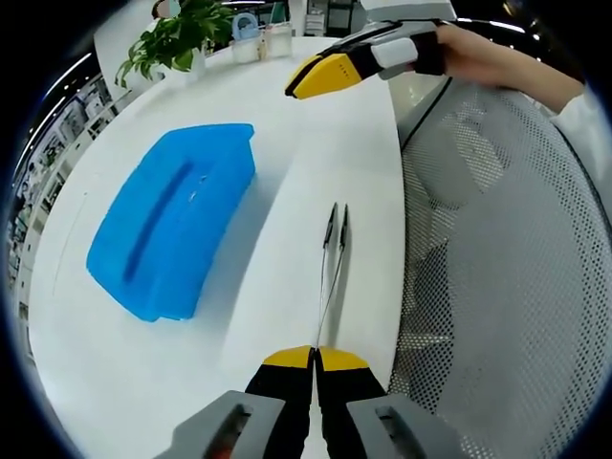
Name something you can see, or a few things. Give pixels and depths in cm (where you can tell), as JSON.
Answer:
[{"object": "metal tweezers", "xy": [343, 230], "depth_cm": 15.8}, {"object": "container", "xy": [173, 230]}]

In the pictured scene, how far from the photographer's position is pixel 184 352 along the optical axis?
11.5 centimetres

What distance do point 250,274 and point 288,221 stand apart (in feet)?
0.175

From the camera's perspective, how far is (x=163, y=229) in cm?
15.5

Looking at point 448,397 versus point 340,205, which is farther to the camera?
point 340,205

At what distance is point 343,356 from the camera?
90 mm

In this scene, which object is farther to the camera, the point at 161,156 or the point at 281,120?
the point at 281,120

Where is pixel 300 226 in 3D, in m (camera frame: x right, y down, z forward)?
(-0.013, -0.018, 0.162)

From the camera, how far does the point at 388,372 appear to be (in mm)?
117

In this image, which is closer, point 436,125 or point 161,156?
point 161,156

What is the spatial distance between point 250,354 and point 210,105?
1.312 ft

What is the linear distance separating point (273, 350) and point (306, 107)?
306 millimetres

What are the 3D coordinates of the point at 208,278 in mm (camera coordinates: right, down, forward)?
(-85, 24, 141)

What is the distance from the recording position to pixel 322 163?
0.193 metres

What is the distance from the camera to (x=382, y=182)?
0.607 ft

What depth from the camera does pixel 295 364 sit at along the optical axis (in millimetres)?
81

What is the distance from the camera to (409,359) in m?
0.128

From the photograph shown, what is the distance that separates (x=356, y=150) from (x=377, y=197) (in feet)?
0.227
